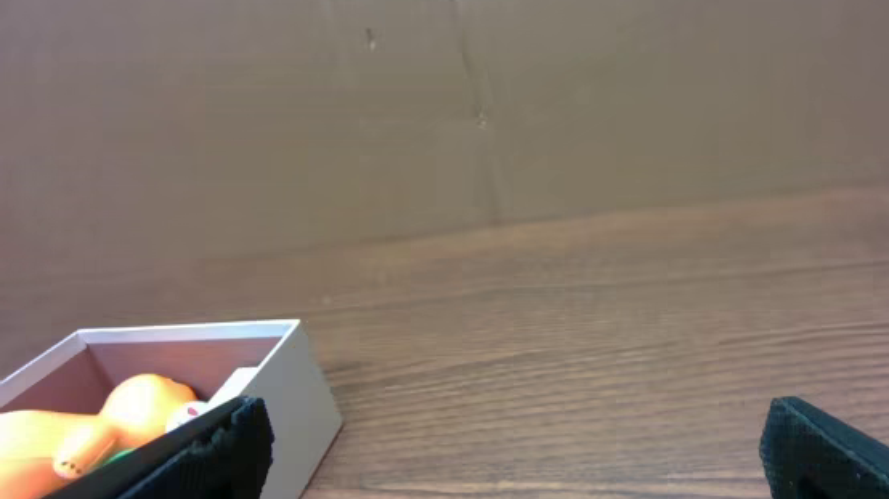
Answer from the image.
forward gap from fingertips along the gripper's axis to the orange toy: 16.0 cm.
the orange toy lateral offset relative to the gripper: Left by 27.8 cm.
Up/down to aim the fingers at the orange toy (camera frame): Down.
